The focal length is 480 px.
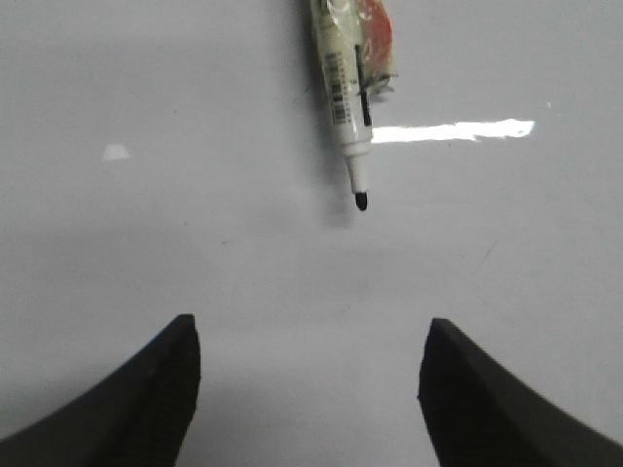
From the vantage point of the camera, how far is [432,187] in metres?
0.201

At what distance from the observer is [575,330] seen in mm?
215

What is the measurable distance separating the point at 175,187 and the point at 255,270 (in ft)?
0.161

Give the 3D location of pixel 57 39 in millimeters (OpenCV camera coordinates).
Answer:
(-99, -68, 189)

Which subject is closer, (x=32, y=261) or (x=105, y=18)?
(x=105, y=18)

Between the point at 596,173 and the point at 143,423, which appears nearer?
the point at 143,423

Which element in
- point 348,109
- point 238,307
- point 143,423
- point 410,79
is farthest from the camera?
point 238,307

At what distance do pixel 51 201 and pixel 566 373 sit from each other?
238 millimetres

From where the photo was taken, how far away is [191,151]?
0.198 meters

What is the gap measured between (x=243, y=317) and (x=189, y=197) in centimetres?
5.8

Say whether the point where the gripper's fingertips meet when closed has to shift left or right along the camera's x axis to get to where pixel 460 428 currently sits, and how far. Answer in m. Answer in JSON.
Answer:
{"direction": "right", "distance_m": 0.029}

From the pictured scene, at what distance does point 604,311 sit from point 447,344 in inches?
6.02

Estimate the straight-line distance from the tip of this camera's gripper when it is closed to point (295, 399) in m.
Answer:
0.118

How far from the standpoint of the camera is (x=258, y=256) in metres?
0.207

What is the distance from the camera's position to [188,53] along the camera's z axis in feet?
0.623

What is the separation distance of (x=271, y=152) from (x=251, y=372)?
0.328ft

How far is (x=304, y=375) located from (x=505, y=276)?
0.099 metres

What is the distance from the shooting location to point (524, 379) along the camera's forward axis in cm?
22.0

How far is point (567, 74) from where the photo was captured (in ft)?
0.627

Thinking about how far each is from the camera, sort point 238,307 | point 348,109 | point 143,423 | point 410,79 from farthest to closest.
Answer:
point 238,307
point 410,79
point 348,109
point 143,423

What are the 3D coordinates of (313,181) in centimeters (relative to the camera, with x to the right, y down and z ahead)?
(0.1, -1.4, 20.0)

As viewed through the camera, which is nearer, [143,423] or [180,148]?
[143,423]

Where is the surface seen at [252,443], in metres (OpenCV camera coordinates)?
(-0.028, 0.107, 0.227)

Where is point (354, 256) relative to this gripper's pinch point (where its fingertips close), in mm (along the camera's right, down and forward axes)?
(19, -15, 91)

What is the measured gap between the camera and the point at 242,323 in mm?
214

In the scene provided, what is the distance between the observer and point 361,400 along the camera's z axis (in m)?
0.222

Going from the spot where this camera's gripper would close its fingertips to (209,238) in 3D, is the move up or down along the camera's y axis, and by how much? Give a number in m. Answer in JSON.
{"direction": "up", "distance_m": 0.022}
